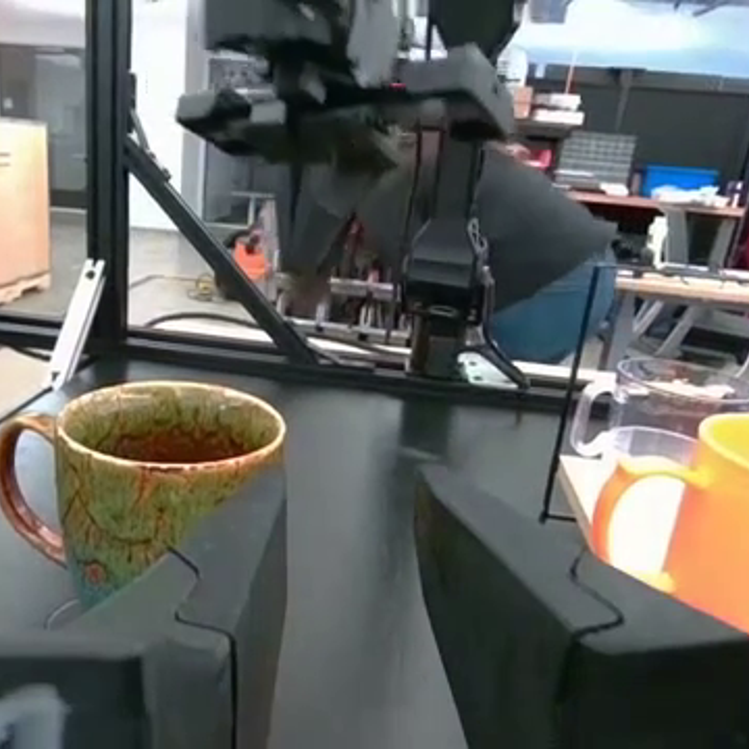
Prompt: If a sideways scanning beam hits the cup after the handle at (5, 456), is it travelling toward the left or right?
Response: Right

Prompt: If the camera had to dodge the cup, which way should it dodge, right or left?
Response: Left

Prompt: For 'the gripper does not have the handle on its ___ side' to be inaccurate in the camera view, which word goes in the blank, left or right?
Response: Left

